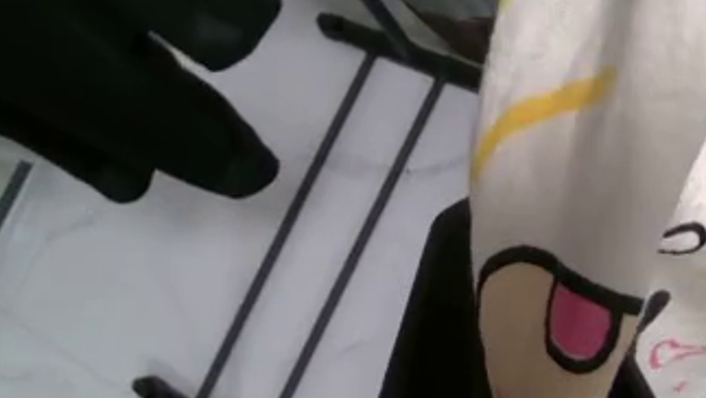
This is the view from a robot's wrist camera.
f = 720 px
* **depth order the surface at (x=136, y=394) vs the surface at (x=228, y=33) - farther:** surface at (x=136, y=394)
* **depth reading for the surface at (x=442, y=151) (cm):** 120
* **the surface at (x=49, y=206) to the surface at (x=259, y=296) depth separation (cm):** 24
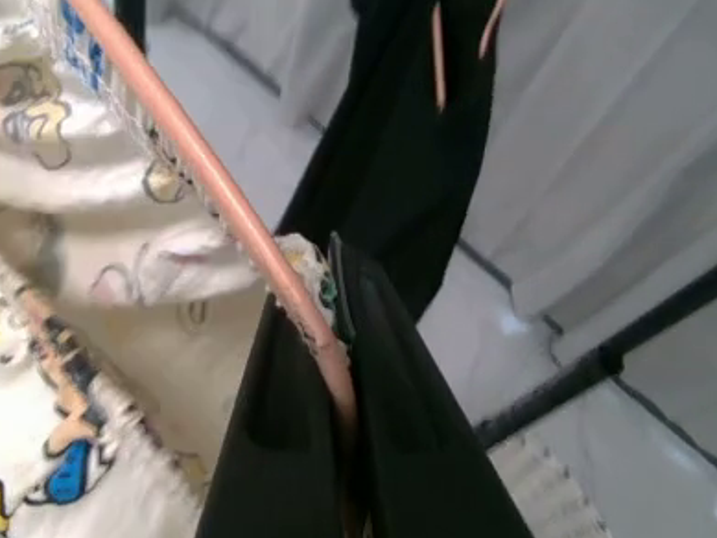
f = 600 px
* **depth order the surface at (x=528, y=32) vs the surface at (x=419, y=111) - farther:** surface at (x=528, y=32)
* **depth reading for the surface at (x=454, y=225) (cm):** 44
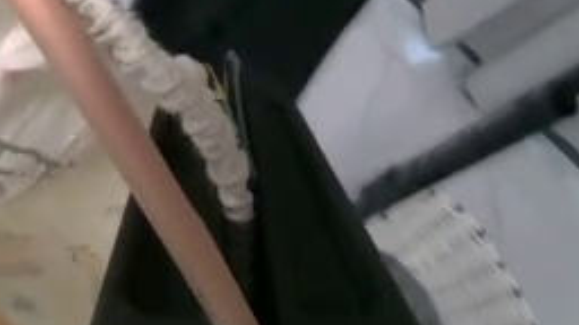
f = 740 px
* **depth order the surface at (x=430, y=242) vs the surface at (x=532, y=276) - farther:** surface at (x=532, y=276)
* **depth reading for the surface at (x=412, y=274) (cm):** 98
